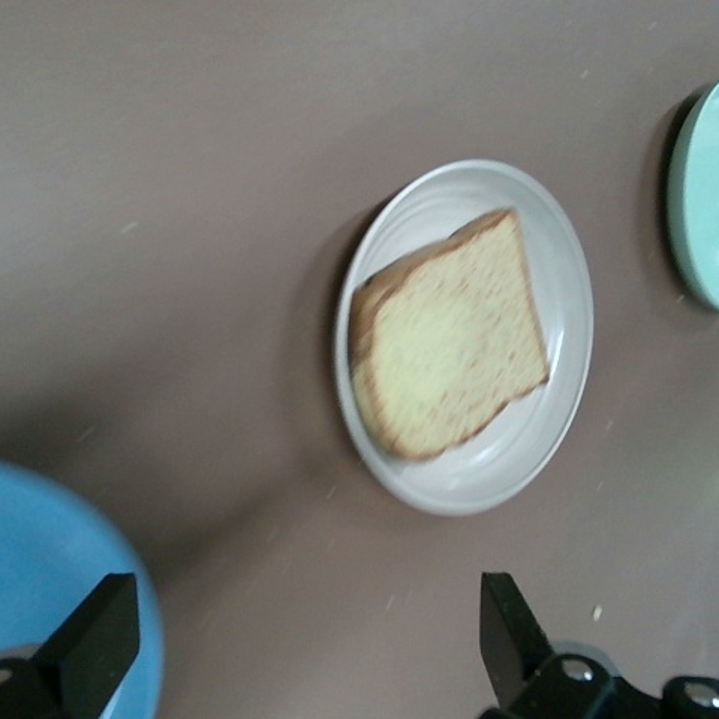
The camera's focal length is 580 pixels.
[request] Whether the bread slice at x=448, y=348 is to the gripper's right. (yes/no)
[reply] Yes.
[request] Where is the bread slice at x=448, y=348 vertically relative to where my hand is pointing, in the wrist camera image, in centimeters? Number only. Count down as positive.
[reply] -6
[request] Would the bread slice at x=448, y=348 remain out ahead of the end effector after it moves 30 cm forward? (yes/no)
[reply] No.
